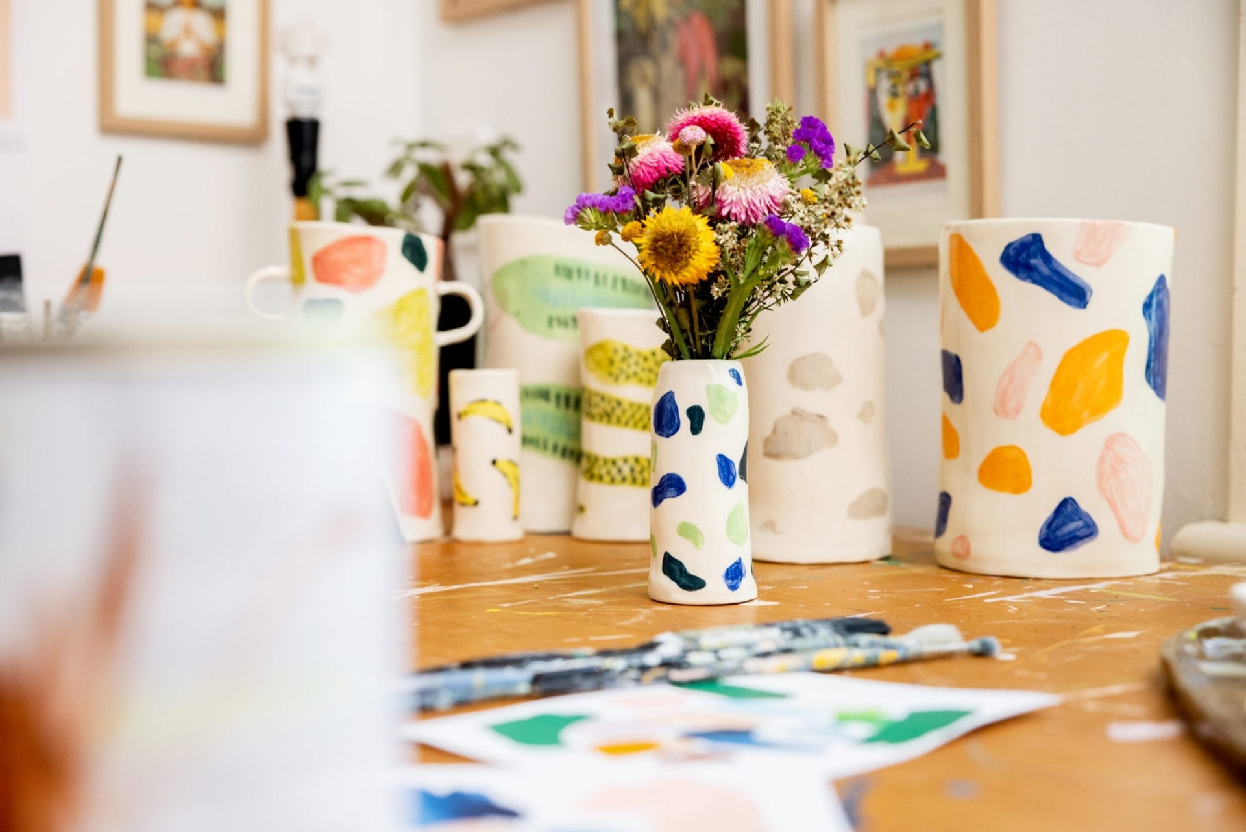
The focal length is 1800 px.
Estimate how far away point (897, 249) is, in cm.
125.9
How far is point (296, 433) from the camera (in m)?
0.55
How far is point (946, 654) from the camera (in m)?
0.80
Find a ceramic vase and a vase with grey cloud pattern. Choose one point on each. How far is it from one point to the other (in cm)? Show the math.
Ceramic vase: at (1052, 397), depth: about 99.0 cm
Vase with grey cloud pattern: at (824, 418), depth: about 106.4 cm
Gap in the image plane: about 11.8 cm
Depth gap = 106.4 - 99.0 = 7.4 cm
Total distance = sqrt(gap in the image plane^2 + depth gap^2) = sqrt(11.8^2 + 7.4^2) = 13.9 cm
